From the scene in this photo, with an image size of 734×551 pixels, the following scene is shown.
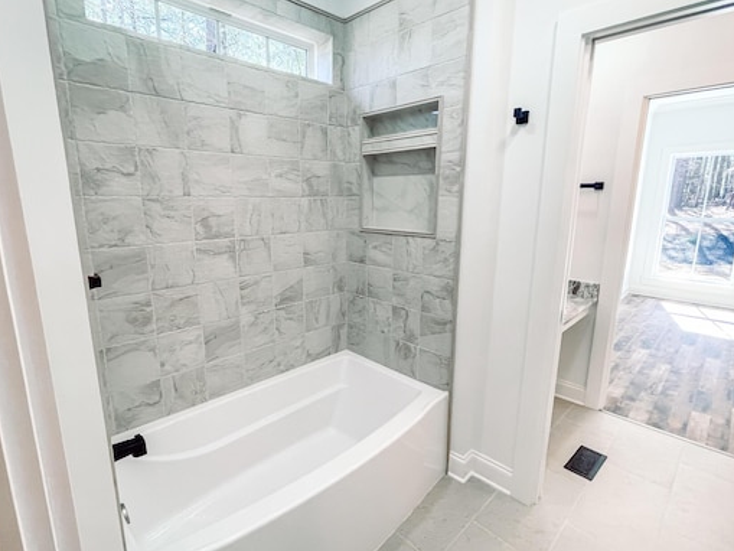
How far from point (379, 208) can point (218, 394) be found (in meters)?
1.41

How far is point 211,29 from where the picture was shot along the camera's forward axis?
70.9 inches

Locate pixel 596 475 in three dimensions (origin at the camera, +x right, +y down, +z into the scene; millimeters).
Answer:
(1255, 1100, 2056)

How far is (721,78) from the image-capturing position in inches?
86.8

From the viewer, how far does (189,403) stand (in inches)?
71.5

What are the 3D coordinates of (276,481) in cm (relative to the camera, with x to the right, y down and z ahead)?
(-48, 107, 189)

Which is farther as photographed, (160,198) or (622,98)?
(622,98)

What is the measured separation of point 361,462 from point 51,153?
142 cm

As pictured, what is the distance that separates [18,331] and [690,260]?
23.5 ft

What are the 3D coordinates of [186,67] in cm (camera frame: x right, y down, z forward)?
(-80, -92, 157)

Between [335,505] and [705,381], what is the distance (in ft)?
11.0

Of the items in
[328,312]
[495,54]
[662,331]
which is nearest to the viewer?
[495,54]

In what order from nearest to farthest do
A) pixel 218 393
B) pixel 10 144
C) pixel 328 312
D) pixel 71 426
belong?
pixel 10 144, pixel 71 426, pixel 218 393, pixel 328 312

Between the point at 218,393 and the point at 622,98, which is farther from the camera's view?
the point at 622,98

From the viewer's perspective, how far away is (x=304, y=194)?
6.89ft

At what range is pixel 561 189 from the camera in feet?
5.13

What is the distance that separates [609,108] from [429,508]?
270 cm

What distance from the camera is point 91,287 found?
1407 millimetres

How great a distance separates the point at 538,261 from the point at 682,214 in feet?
17.9

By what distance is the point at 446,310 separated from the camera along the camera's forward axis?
6.31 feet

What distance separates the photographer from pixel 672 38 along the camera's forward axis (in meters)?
2.25

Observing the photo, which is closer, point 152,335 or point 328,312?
point 152,335

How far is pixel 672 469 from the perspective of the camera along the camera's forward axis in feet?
6.94
